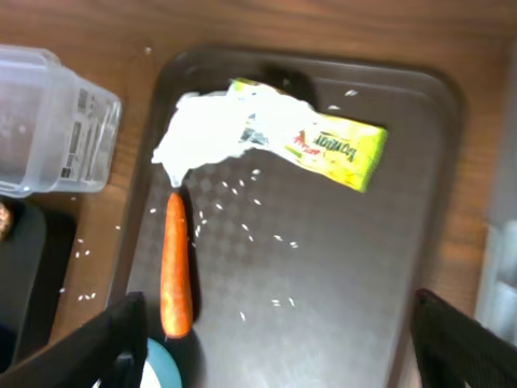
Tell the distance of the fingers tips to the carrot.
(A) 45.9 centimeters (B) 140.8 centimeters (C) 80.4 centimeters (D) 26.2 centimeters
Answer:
D
